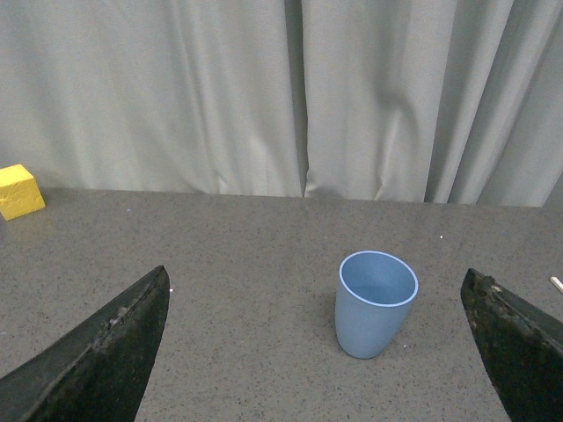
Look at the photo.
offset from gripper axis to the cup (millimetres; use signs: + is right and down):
[99, 198]
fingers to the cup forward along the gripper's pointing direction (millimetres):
220
